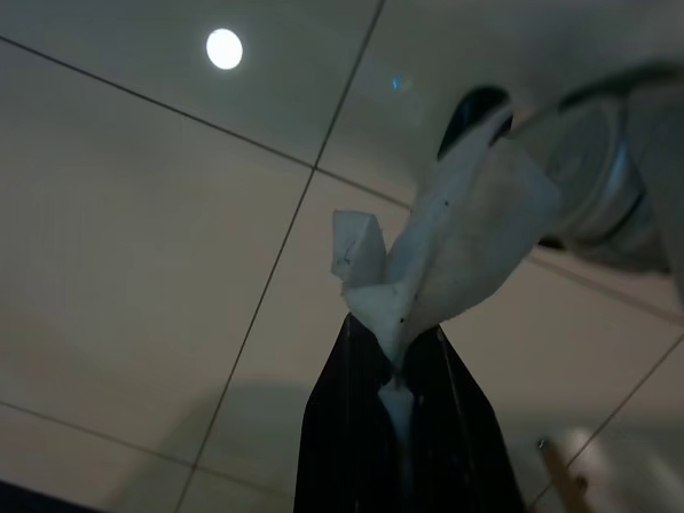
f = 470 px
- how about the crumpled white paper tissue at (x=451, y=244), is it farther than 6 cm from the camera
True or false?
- true
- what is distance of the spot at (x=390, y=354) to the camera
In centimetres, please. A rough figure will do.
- 8 cm
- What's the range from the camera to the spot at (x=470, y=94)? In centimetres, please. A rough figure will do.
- 59 cm
